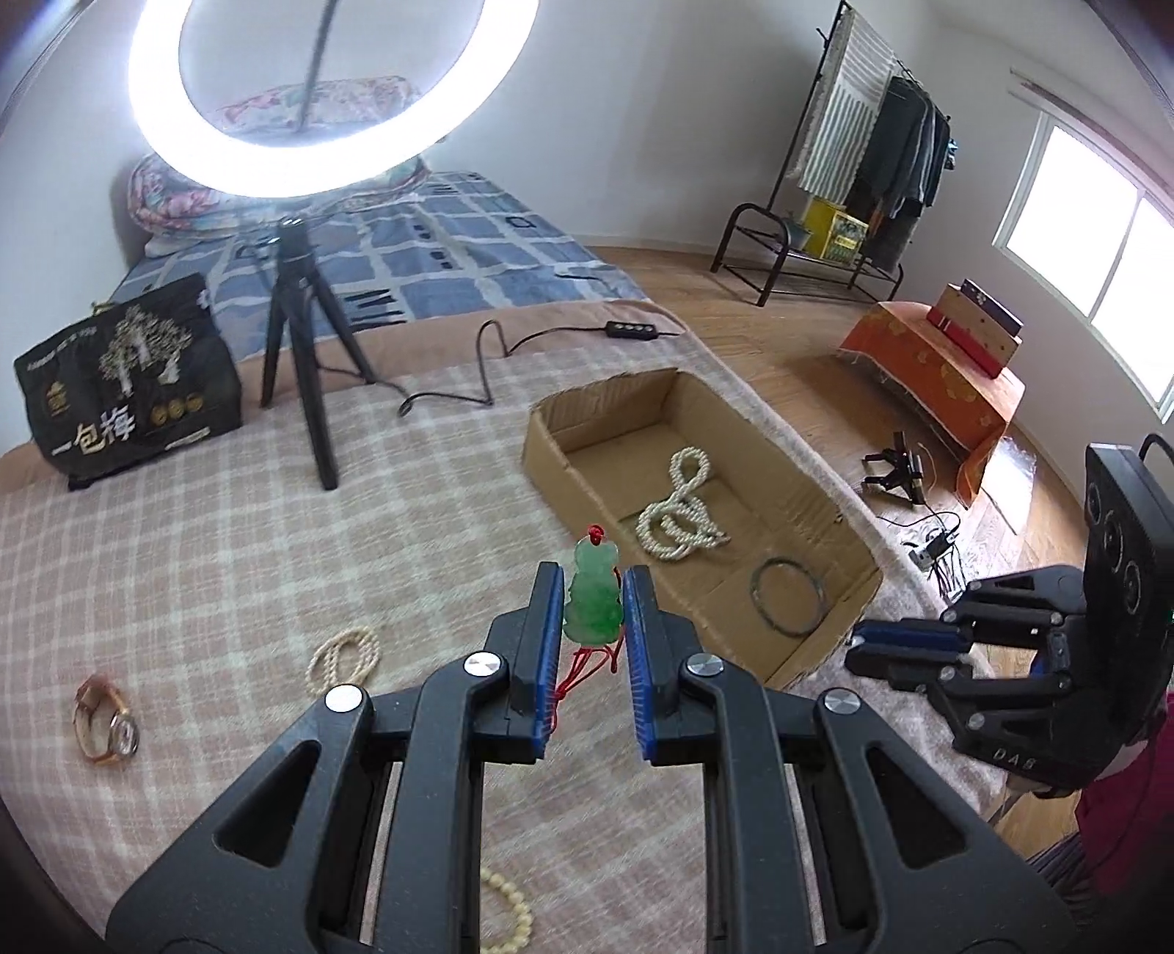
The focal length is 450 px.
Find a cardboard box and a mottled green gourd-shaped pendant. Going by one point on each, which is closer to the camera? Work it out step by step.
Cardboard box: pixel (601, 442), depth ~ 40.3 cm
Mottled green gourd-shaped pendant: pixel (593, 617), depth ~ 11.6 cm
Depths: 11.6 < 40.3
Closer: mottled green gourd-shaped pendant
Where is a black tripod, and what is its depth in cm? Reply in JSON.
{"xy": [299, 282], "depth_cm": 25.6}
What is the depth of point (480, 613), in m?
0.272
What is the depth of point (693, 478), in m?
0.393
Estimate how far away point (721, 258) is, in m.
1.838
